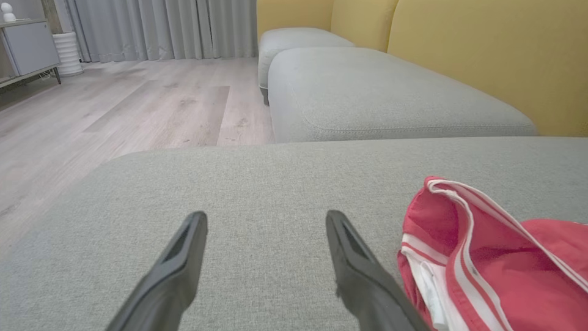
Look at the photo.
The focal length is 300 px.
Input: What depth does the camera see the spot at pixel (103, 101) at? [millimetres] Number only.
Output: 1960
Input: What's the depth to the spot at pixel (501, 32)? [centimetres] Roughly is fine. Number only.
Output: 90
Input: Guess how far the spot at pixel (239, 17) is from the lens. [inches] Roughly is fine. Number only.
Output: 135
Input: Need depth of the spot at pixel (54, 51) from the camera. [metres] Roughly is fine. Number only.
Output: 2.30
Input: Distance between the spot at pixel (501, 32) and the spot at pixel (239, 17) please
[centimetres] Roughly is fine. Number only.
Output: 306
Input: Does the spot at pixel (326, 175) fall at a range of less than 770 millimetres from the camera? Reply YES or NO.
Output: YES.
